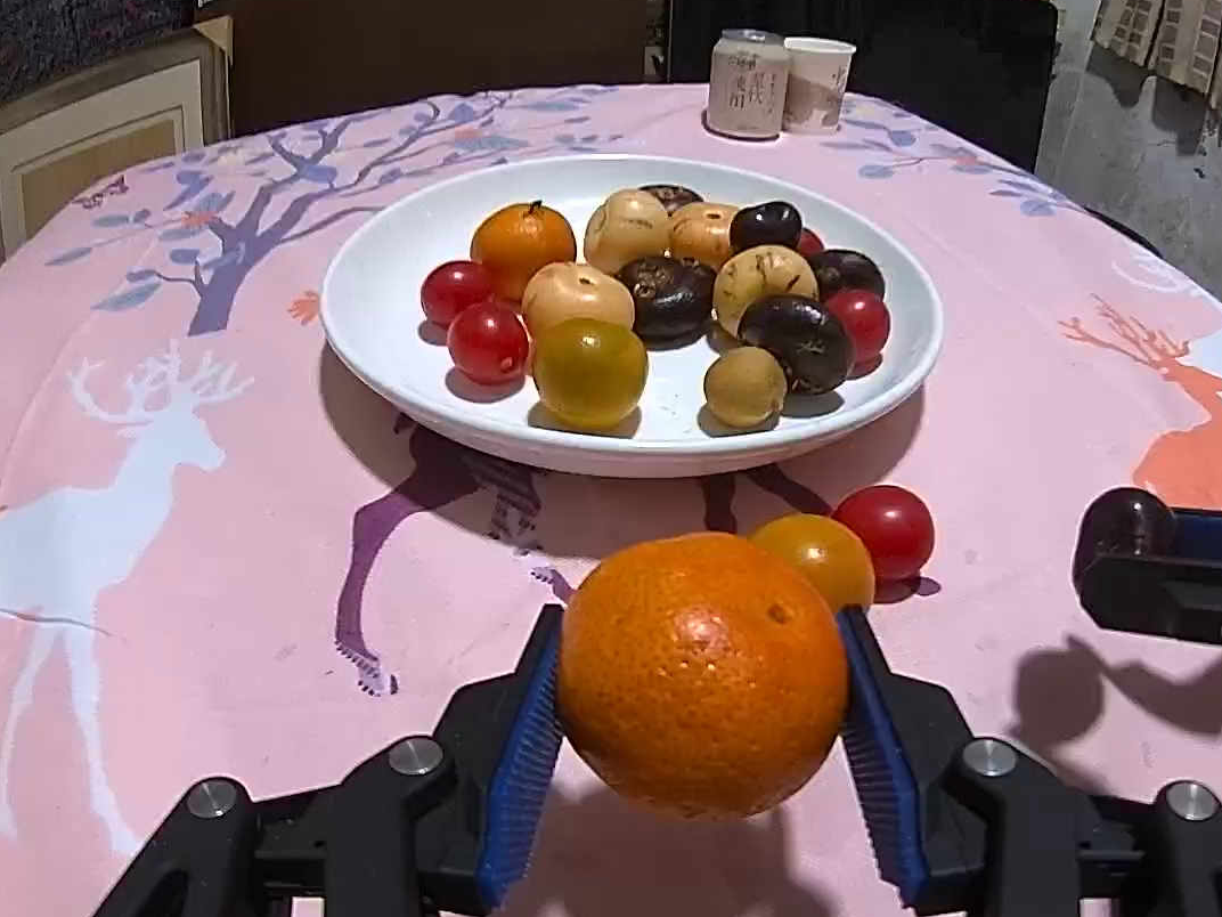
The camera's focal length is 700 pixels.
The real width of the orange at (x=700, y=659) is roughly 4.2 centimeters.
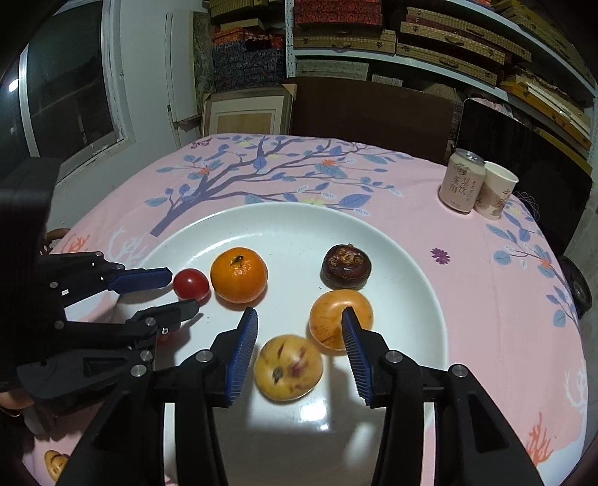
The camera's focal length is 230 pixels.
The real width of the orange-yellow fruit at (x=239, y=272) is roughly 4.3 centimeters.
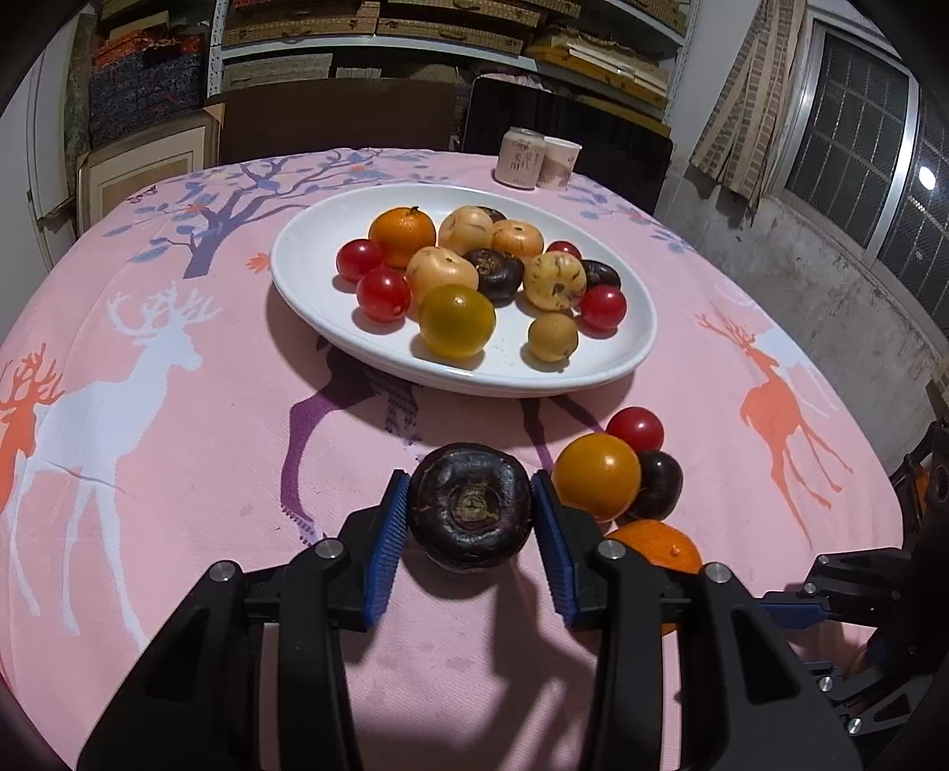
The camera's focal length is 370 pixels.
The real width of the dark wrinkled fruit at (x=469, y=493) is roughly 3.8 centimeters.
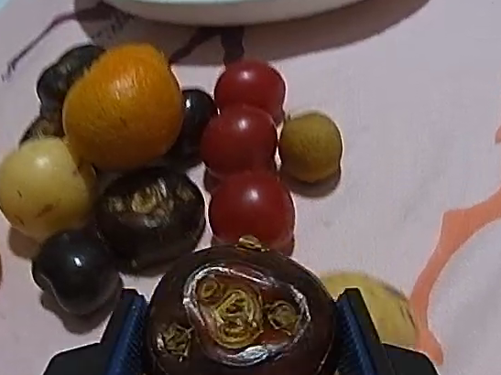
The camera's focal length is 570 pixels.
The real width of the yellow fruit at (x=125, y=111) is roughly 4.6 centimeters.
